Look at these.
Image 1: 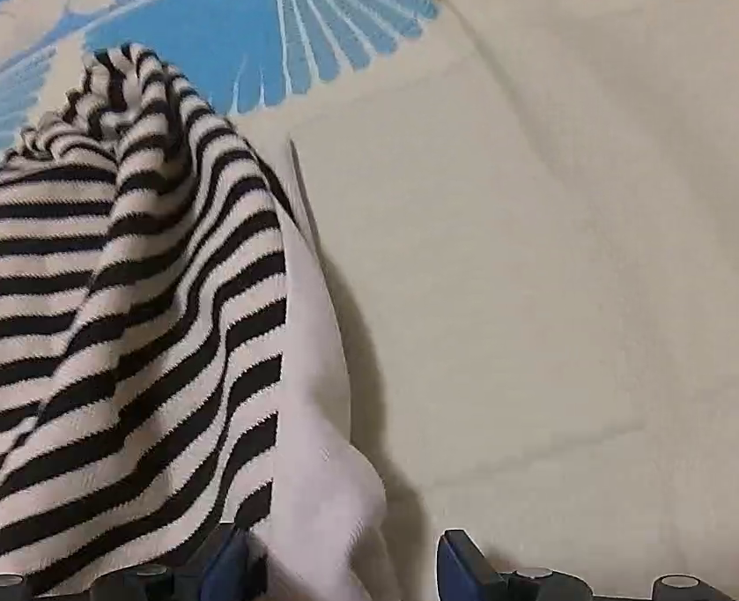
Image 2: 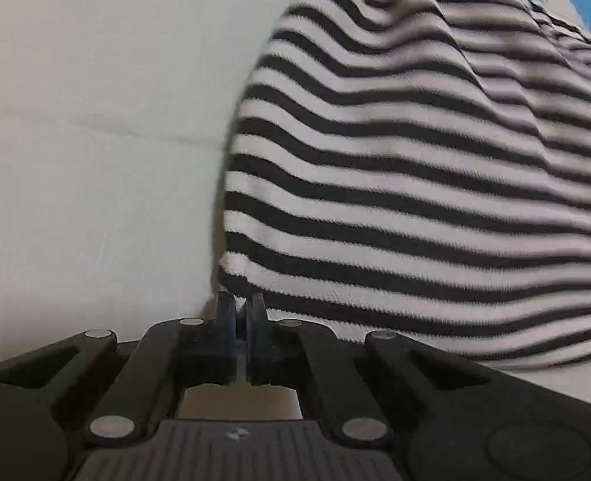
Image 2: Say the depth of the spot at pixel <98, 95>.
roughly 172mm
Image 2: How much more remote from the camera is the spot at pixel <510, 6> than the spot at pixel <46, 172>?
roughly 50mm
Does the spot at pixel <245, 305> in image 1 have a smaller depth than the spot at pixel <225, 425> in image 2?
nope
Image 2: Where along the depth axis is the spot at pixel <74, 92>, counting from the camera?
roughly 168mm
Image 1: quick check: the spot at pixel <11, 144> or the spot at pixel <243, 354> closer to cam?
the spot at pixel <243, 354>
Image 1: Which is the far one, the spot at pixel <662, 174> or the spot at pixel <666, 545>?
the spot at pixel <662, 174>
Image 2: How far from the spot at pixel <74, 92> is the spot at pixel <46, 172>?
roughly 41mm
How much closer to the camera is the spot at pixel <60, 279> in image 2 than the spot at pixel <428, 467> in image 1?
47mm
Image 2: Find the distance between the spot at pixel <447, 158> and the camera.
roughly 186mm
